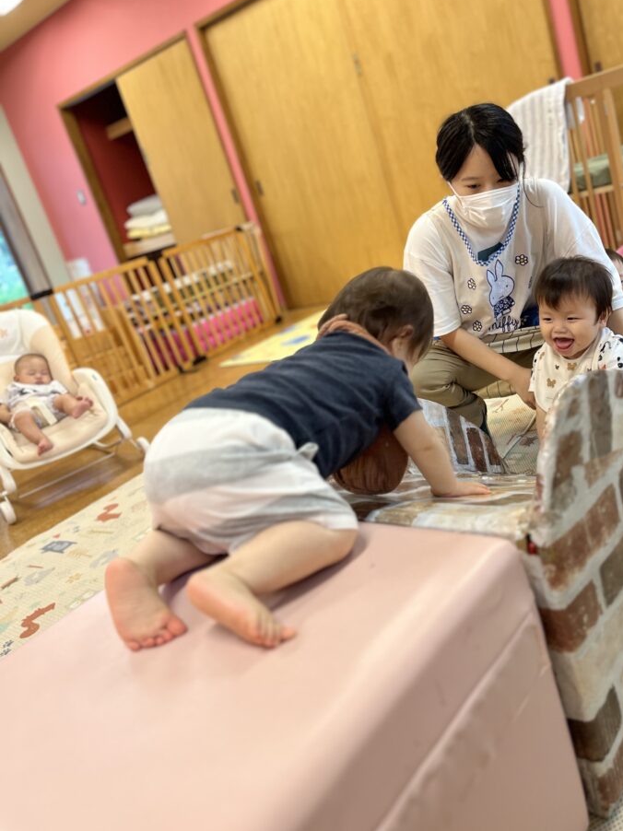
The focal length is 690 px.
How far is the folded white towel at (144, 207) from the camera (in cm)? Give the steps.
Edge pixels: (128, 214), (161, 201)
Physical span ≈ 32.4 cm
Span in the image = √((161 − 128)² + (214 − 201)²) = 35 px
Depth = focal length × physical span / span in the image = 690 × 32.4 / 35 = 638.7 cm
